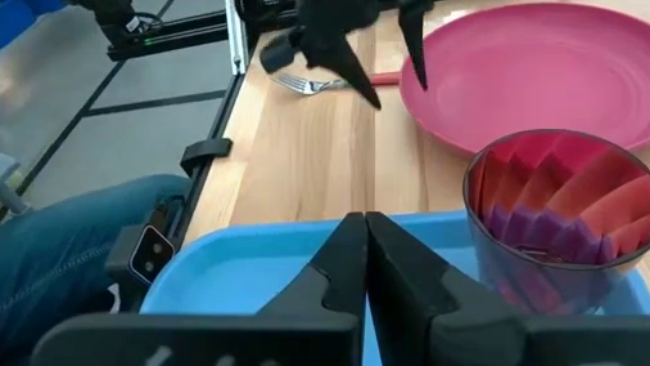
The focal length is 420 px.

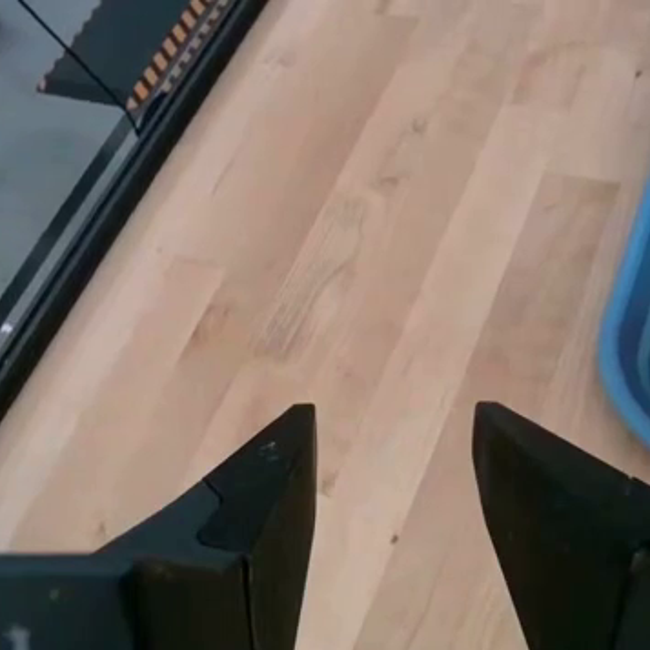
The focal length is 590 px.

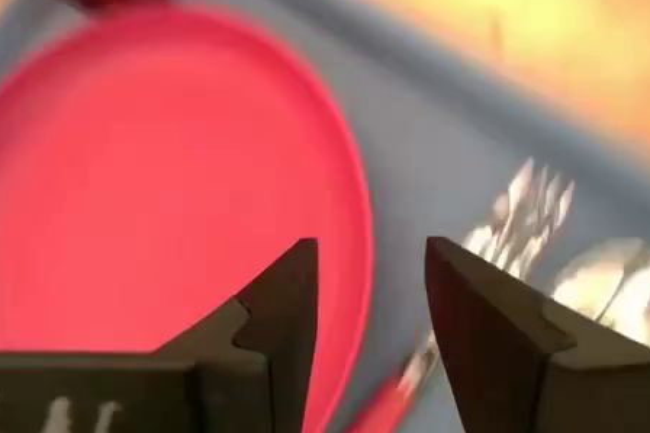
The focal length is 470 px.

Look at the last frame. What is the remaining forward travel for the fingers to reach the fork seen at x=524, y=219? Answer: 69 mm
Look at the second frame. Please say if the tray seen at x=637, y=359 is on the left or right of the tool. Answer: right
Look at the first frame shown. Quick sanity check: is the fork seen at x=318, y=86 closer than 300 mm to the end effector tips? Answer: no
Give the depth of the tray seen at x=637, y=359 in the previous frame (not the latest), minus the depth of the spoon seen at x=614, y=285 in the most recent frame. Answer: 158 mm
